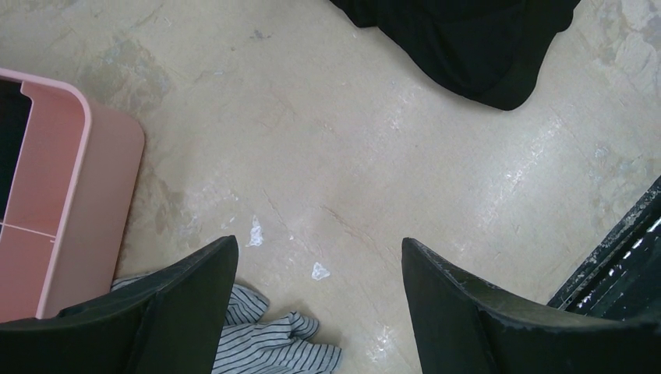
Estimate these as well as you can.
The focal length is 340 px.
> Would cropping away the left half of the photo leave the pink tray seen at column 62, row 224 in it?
No
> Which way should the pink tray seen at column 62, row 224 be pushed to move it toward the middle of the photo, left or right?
Right
